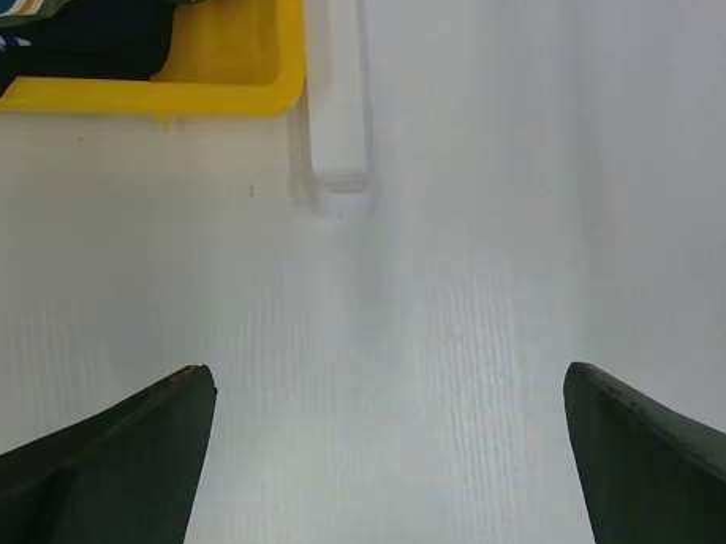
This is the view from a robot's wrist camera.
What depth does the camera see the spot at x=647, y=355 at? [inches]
14.5
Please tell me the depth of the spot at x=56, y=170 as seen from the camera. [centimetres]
30.7
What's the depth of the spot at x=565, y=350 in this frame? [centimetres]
35.8
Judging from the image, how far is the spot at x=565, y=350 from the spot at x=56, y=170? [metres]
0.290
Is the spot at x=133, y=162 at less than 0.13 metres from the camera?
no
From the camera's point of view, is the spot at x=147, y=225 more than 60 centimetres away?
no
